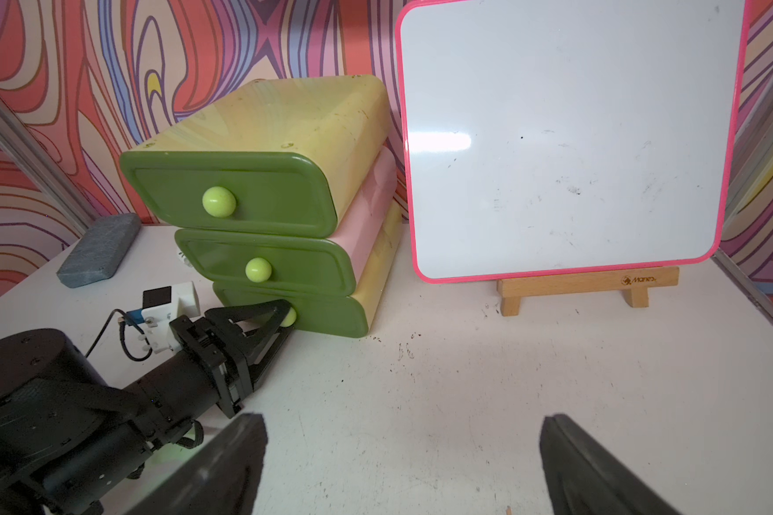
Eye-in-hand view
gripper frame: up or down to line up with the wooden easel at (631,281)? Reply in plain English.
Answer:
In the gripper's own frame, pointing straight at the wooden easel at (631,281) requires the gripper to move down.
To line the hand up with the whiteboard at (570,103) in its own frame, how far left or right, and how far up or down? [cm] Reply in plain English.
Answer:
To center the whiteboard at (570,103) on the tool axis, the gripper moves 17.0 cm to the right and 8.9 cm up.
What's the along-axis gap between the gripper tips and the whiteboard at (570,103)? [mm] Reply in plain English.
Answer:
Measured along the approach axis, the fingertips are short of the whiteboard at (570,103) by 289 mm.
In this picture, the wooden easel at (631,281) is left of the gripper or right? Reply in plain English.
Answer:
Relative to the end effector, the wooden easel at (631,281) falls on the right.
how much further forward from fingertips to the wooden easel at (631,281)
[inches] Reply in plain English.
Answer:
Moving straight along its axis, the tool tip reaches the level of the wooden easel at (631,281) after 9.0 in.
